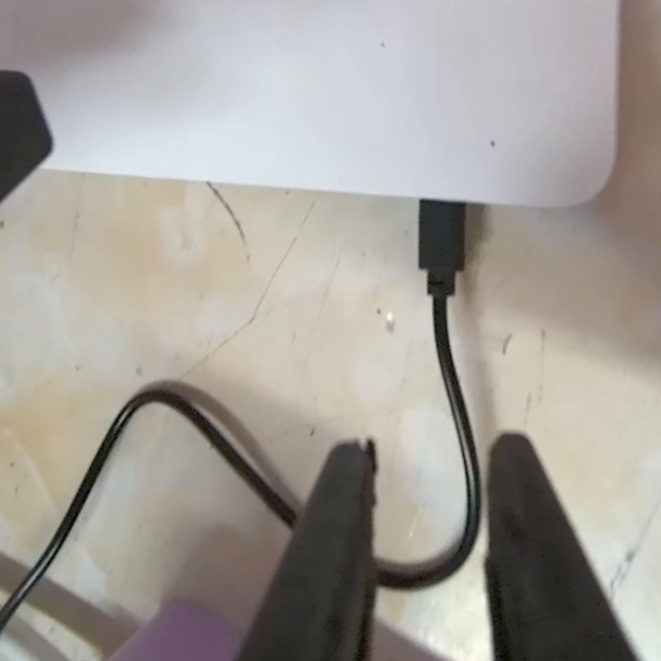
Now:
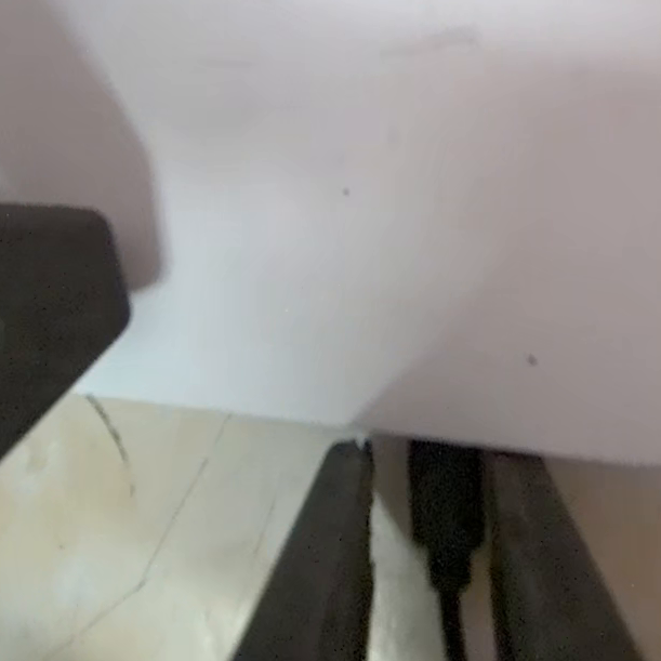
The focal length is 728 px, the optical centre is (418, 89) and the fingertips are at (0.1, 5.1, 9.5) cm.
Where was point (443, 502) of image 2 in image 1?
[437, 239]
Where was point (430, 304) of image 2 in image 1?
[427, 113]
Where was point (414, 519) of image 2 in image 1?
[419, 255]
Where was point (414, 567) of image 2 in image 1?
[419, 286]
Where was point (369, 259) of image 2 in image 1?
[389, 87]
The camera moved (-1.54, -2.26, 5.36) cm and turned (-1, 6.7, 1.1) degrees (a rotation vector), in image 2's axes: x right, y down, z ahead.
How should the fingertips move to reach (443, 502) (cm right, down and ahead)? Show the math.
In image 1: (437, 239)
Lens distortion: small
Without the rotation = (437, 239) rotated by (1, -6.7, -1.1) degrees = (355, 227)
Parallax in y = 227 - 502 = -275 px
Pixels from centre = 227 - 89 = 138 px
Depth = (focal length · move down - pixels from centre · move ahead) / parallax = (728 · (-2.26) - 138 · 5.36) / (-275) = (-1645.28 - 739.68) / (-275) = -2384.96 / (-275) = 8.7 cm
Right of the camera ≈ 0.3 cm
Down from the camera ≈ 4.6 cm
Offset = (right, down, depth) - fingertips = (0.3, 4.6, 8.7) - (0.1, 5.1, 9.5) = (0.2, -0.5, -0.8) cm
Between the fingers? yes
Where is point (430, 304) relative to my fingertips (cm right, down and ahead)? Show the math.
In image 1: (427, 113)
Lens distortion: small
Without the rotation = (427, 113) rotated by (1, -6.7, -1.1) degrees = (342, 101)
Parallax in y = 101 - 304 = -203 px
Pixels from centre = 101 - 89 = 12 px
Depth = (focal length · move down - pixels from centre · move ahead) / parallax = (728 · (-2.26) - 12 · 5.36) / (-203) = (-1645.28 - 64.32) / (-203) = -1709.6 / (-203) = 8.4 cm
Right of the camera ≈ 0.1 cm
Down from the camera ≈ 2.3 cm
Offset = (right, down, depth) - fingertips = (0.1, 2.3, 8.4) - (0.1, 5.1, 9.5) = (0.0, -2.8, -1.1) cm
Between the fingers? no
